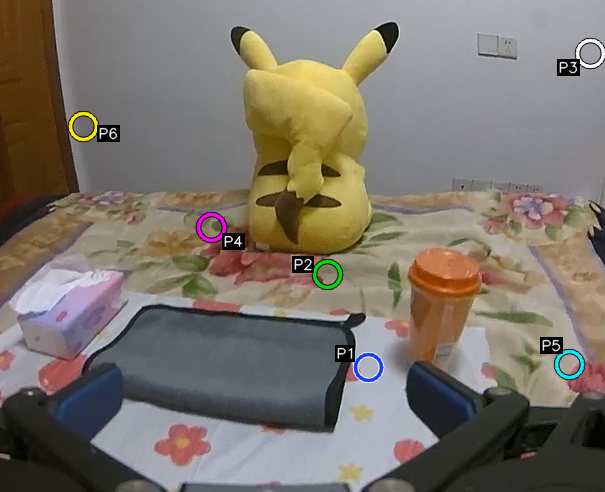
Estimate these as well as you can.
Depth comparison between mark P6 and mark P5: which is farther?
Mark P6
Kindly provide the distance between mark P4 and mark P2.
Approximately 32.7 centimeters
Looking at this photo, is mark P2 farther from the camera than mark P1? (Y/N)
Y
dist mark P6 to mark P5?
Approximately 210.6 centimeters
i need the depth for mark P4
Approximately 94.1 centimeters
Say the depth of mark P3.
Approximately 135.5 centimeters
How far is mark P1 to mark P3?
Approximately 170.5 centimeters
